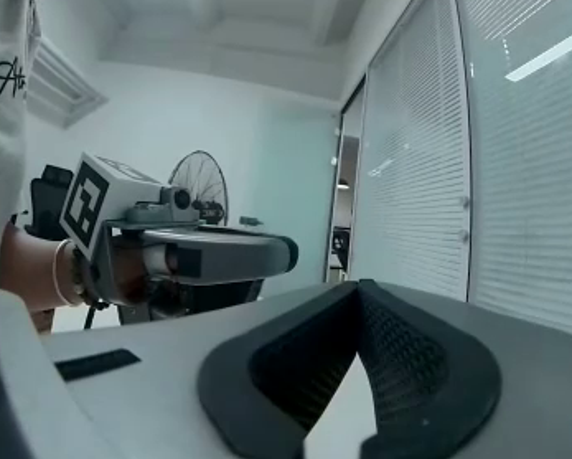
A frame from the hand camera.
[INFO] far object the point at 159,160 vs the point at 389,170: The point at 159,160.
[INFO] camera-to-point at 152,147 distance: 235 centimeters.
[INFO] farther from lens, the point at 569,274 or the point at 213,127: The point at 213,127.
